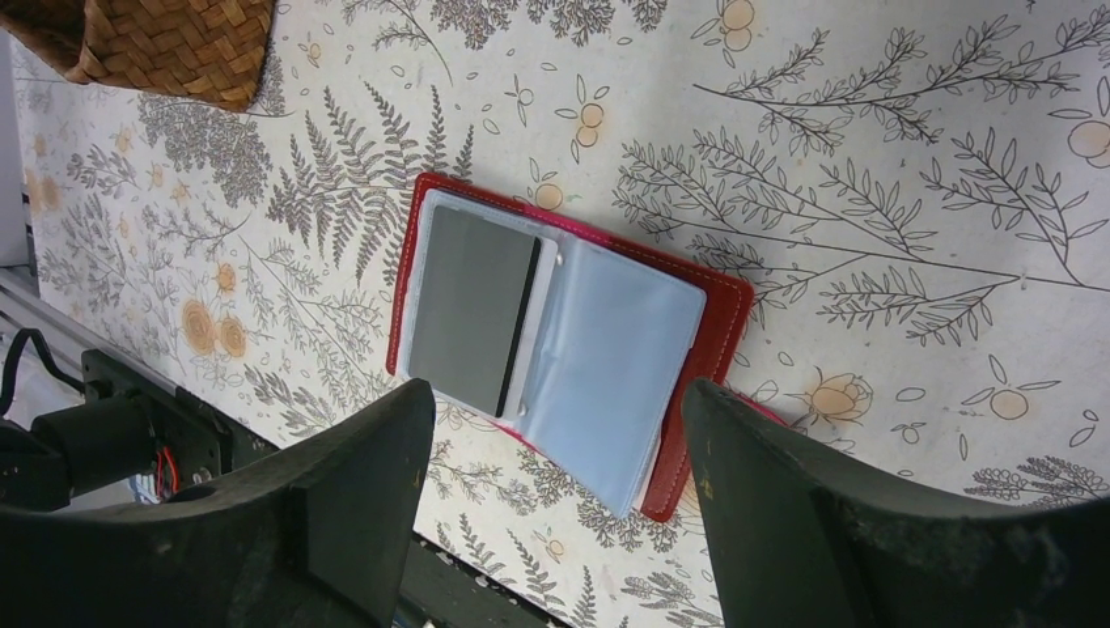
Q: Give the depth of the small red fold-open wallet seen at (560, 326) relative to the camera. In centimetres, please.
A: It's about 23.5cm away.
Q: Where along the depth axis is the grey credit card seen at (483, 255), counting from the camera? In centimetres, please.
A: 24.2cm from the camera.
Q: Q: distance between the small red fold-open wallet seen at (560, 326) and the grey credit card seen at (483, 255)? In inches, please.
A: I get 1.8in.
